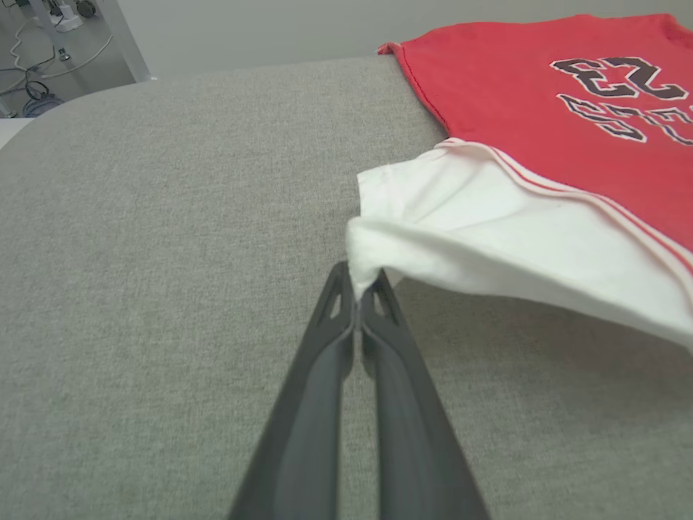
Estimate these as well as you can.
Which has the lower depth value, the spot at pixel (291, 309) or the spot at pixel (269, 83)?
The spot at pixel (291, 309).
Is the spot at pixel (679, 124) more distant from the camera than 400 millimeters? True or false?
False.
Is the distance from the camera to the spot at pixel (578, 258) smaller than the distance from the camera to the spot at pixel (400, 100)? True or false?
True.
What's the range from the camera to the spot at pixel (62, 364)?
164 millimeters.
Now find how far the spot at pixel (400, 100) is from the spot at pixel (578, 258).
180 millimeters.
Determine the distance from the spot at pixel (269, 83) to the spot at pixel (62, 364).
256 millimeters.
